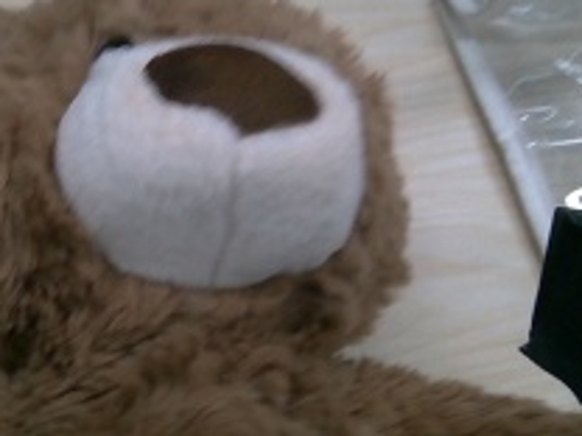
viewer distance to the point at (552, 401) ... 22.6 centimeters.
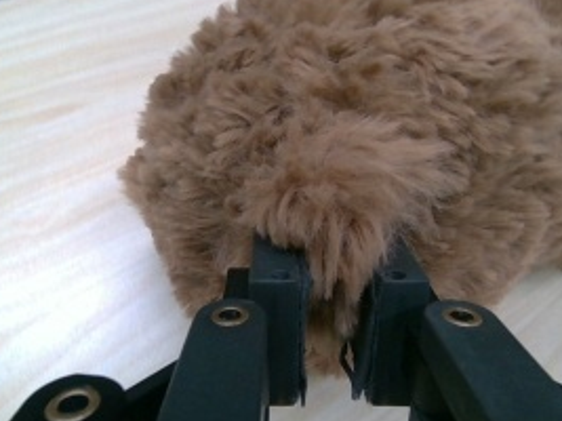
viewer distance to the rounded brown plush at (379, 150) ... 9.2 centimeters.
